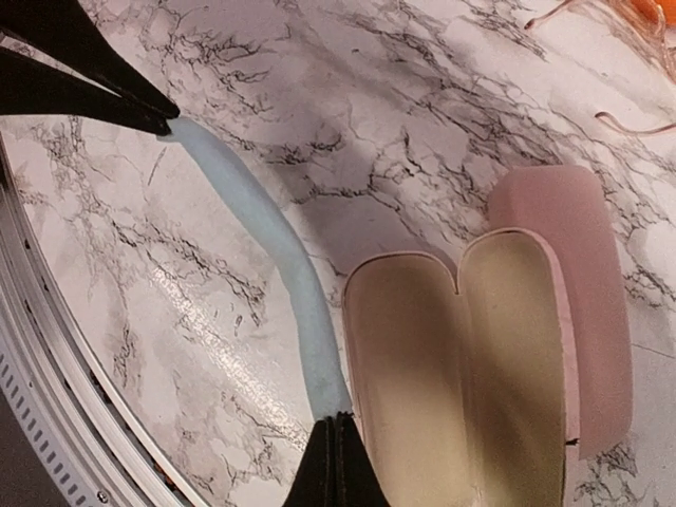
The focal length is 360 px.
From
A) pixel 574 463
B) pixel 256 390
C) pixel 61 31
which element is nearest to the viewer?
pixel 61 31

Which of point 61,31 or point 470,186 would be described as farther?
point 470,186

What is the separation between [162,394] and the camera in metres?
0.201

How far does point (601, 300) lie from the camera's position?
0.151 m

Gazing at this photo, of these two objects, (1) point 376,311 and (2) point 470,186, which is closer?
(1) point 376,311

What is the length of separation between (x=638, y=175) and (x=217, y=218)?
0.963ft

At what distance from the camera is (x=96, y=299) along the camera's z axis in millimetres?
217

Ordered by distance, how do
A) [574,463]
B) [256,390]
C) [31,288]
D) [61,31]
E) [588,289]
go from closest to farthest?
[61,31], [574,463], [588,289], [256,390], [31,288]

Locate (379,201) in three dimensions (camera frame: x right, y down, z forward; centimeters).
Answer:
(2.9, -2.9, 20.8)

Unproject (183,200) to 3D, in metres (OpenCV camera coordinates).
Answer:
(-0.094, -0.033, 0.222)

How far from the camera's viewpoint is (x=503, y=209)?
6.78 inches

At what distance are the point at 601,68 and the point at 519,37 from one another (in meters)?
0.075

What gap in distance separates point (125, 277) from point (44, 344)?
0.106 meters

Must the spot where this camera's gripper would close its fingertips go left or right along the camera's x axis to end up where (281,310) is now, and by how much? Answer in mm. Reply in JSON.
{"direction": "left", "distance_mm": 28}

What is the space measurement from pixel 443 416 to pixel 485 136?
16.8 centimetres

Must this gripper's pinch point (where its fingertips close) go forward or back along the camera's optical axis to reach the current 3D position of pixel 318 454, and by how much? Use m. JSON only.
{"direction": "back", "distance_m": 0.020}

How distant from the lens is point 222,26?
9.72 inches

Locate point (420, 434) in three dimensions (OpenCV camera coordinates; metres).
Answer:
(0.048, 0.096, 0.170)

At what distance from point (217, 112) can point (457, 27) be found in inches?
7.35

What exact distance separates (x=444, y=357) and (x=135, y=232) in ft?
0.677

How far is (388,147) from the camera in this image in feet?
0.700

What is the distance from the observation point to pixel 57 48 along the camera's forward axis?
0.202 feet

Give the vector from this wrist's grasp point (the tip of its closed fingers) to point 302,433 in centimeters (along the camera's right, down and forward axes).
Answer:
(-1.6, 5.2, 9.6)

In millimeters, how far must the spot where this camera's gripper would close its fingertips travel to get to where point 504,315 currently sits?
100

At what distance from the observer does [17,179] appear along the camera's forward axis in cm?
24.9

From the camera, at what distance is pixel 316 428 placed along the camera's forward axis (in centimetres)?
8.6

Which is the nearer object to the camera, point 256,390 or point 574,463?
point 574,463
